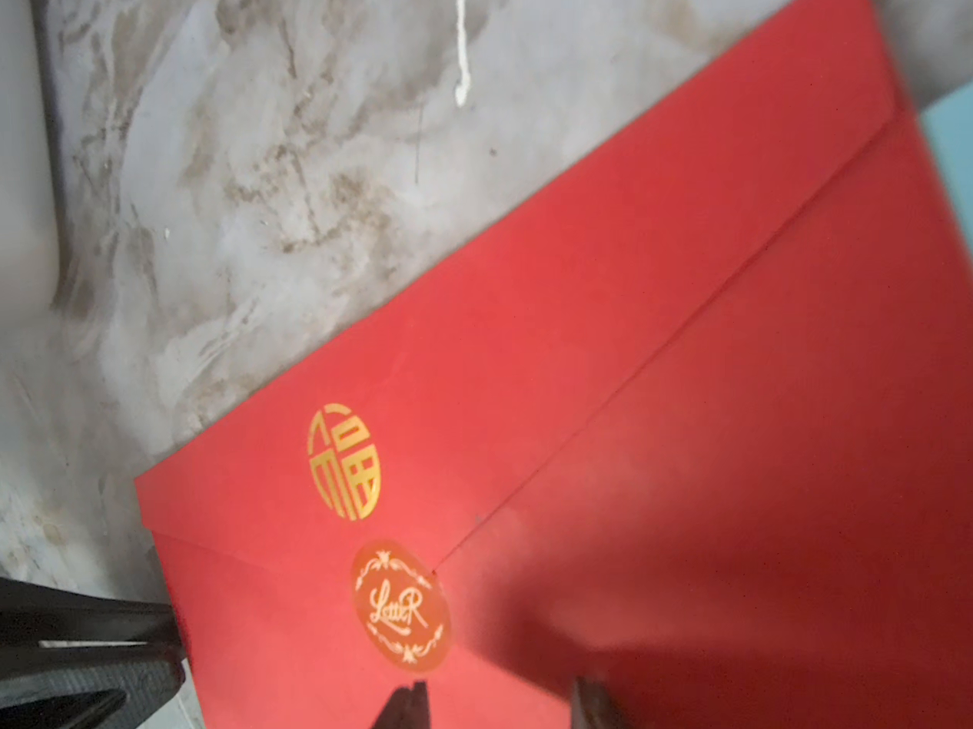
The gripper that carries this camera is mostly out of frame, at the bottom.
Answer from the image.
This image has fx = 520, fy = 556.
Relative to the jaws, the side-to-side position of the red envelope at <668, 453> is 0.024 meters to the right.
